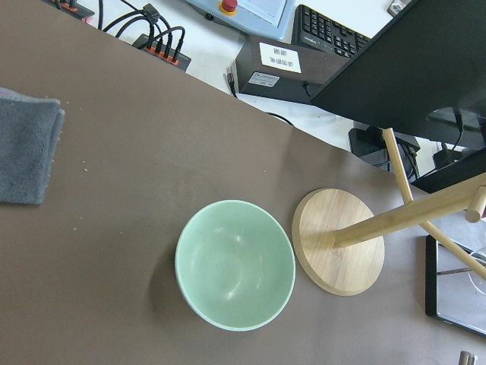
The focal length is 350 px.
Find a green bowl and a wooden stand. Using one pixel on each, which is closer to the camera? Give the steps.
Green bowl: pixel (235, 262), depth: about 40.9 cm
Wooden stand: pixel (336, 232), depth: about 48.4 cm
Comparison: 40.9 < 48.4
Closer: green bowl
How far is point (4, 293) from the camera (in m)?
0.322
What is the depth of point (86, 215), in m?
0.375
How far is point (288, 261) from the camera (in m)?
0.392
